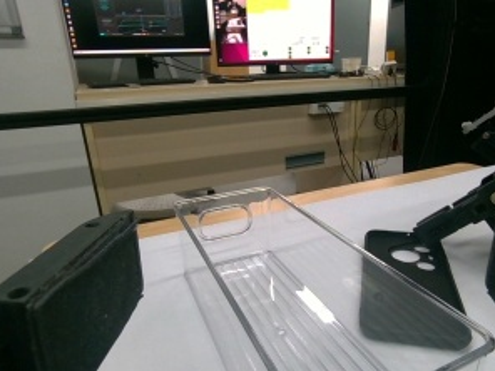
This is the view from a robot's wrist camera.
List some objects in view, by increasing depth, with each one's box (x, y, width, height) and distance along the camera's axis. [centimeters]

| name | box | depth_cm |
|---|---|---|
| black phone case | [360, 231, 112, 118] | 22.1 |
| computer monitor | [62, 0, 149, 79] | 162.2 |
| white power strip | [308, 102, 36, 13] | 165.8 |
| computer monitor | [211, 0, 123, 74] | 181.1 |

